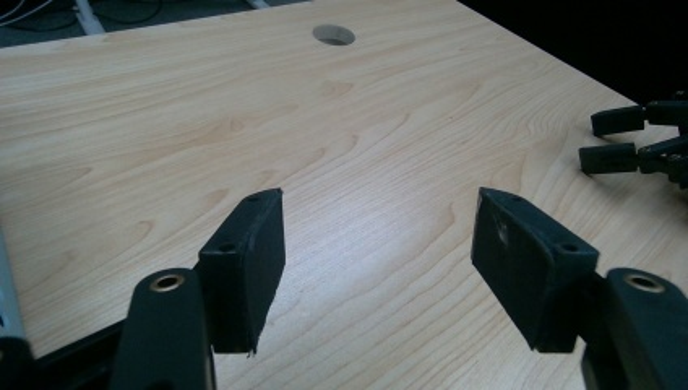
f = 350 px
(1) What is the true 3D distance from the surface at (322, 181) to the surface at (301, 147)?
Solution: About 3.8 cm
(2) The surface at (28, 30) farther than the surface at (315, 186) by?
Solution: About 107.7 cm
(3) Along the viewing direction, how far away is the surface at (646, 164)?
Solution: About 27.0 cm
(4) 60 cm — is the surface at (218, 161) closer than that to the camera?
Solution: Yes
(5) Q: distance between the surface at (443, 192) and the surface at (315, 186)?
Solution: About 9.9 cm
